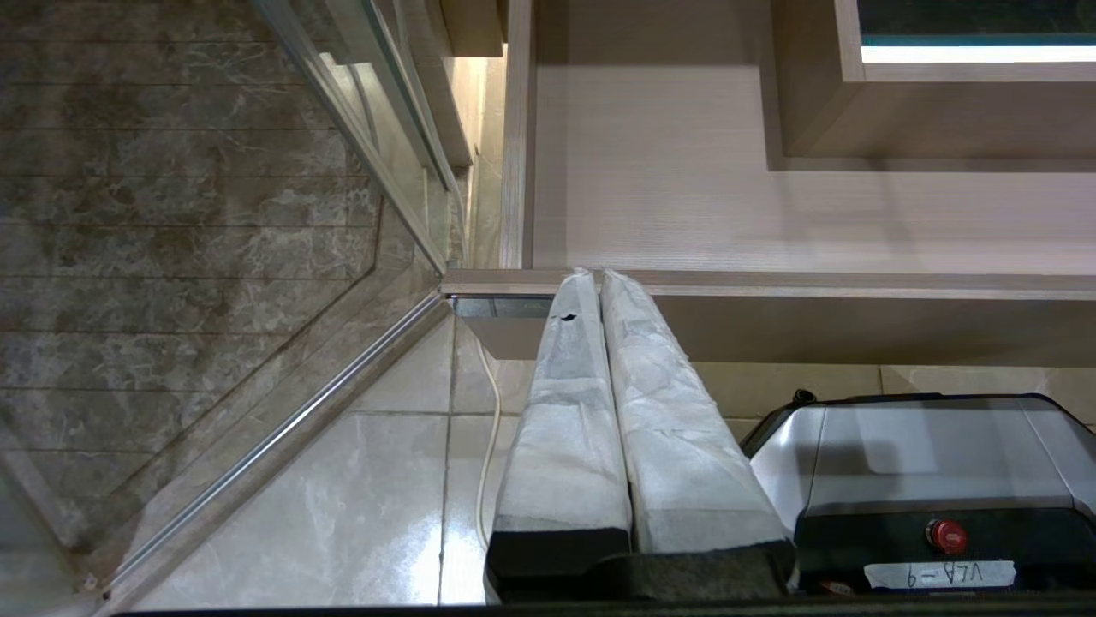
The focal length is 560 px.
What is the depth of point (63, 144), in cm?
86.9
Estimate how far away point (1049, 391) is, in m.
0.746
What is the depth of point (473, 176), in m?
0.833
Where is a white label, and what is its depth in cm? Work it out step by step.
Position in the image: (942, 575)
Endpoints: (867, 577), (1015, 573)
Size in pixels = sqrt((1015 - 867)^2 + (577 - 573)^2) = 148 px
Physical size ≈ 12.8 cm
Distance = focal length * physical size / size in pixels = 560 * 12.8 / 148 = 48.4 cm
